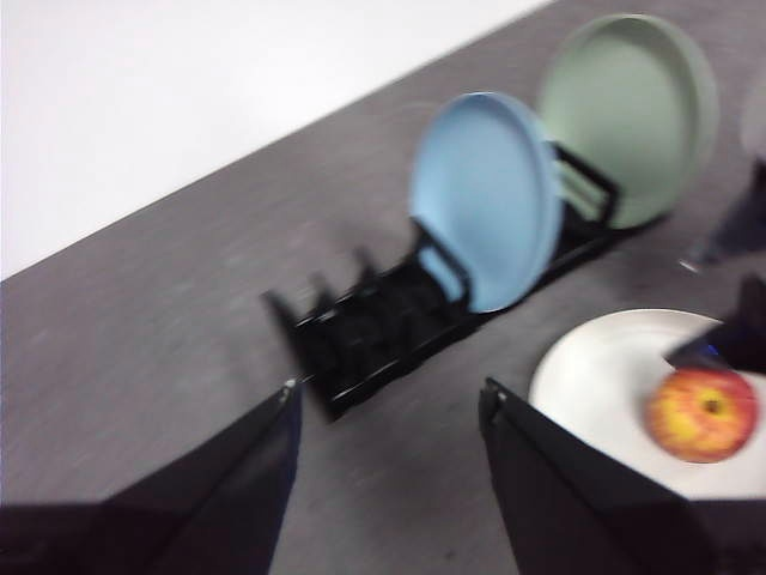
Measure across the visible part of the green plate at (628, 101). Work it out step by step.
True size ≈ 18.1 cm
Opposite edges: (582, 28), (685, 183)
Size in pixels = √((685 - 582)² + (183 - 28)²) = 186 px
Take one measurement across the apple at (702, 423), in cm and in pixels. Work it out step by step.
True size ≈ 6.7 cm
Opposite edges: (702, 369), (702, 461)
Size in pixels = 461 - 369 = 92 px
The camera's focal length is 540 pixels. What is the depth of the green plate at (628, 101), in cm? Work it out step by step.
Depth = focal length · true size / size in pixels = 540 · 18.1 / 186 = 52.5 cm
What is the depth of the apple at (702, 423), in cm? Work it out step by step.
Depth = focal length · true size / size in pixels = 540 · 6.7 / 92 = 39.3 cm
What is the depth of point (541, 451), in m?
0.093
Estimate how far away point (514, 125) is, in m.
0.469
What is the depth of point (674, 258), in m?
0.545
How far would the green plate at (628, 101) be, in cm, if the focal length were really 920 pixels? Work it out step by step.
Depth = focal length · true size / size in pixels = 920 · 18.1 / 186 = 89.5 cm
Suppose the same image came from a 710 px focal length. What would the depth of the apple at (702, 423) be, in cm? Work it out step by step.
Depth = focal length · true size / size in pixels = 710 · 6.7 / 92 = 51.7 cm
